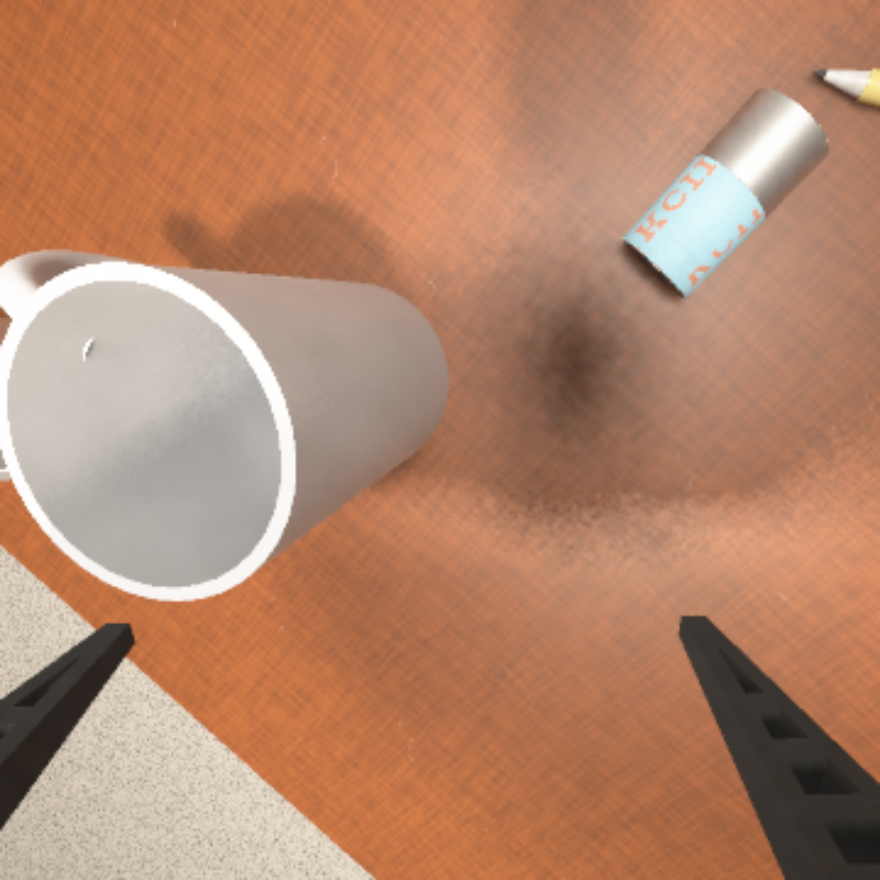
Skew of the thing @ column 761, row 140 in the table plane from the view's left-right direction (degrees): 49°
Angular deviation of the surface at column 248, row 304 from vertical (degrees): 0°
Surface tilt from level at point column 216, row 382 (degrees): 90°
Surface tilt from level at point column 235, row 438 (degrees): 90°
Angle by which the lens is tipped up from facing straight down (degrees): 21°
